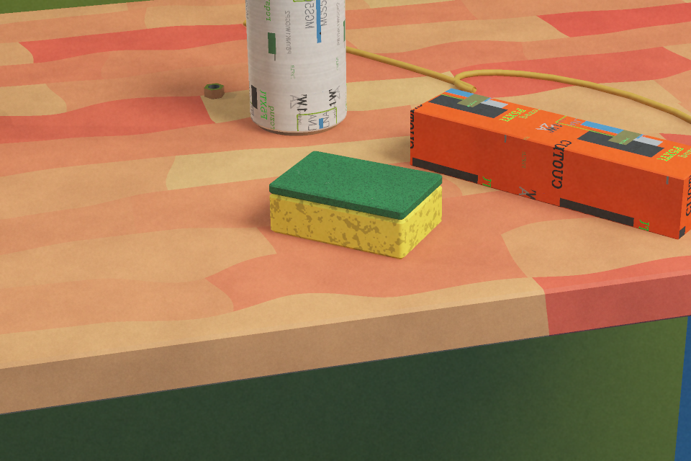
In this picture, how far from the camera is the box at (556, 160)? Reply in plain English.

About 91.6 centimeters from the camera.

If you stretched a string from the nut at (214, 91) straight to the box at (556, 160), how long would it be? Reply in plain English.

They're about 28.8 centimeters apart.

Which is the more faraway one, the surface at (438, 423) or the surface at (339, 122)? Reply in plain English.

It would be the surface at (438, 423).

